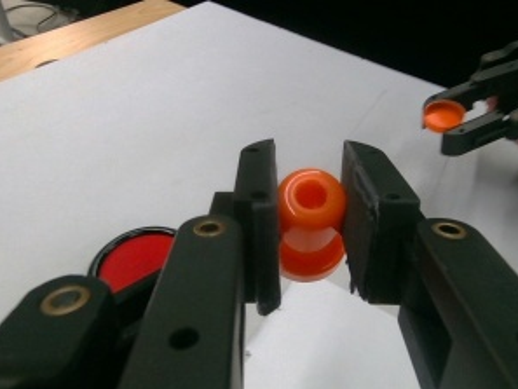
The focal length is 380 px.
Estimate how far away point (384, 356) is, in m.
0.218
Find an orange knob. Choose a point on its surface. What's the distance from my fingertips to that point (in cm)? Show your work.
Where the fingertips would meet: pixel (299, 193), depth ≈ 10.8 cm
Orange knob: pixel (311, 197), depth ≈ 10.4 cm
Forward = object depth - fingertip depth = 10.4 - 10.8 = -0.4 cm
Right of the fingertips ≈ 0.3 cm
Down from the fingertips ≈ 0.1 cm
Total distance = √(forward² + right² + down²) = √((-0.4)² + 0.3² + 0.1²) = 0.5 cm
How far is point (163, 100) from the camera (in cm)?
35.8
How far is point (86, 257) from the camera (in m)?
0.232
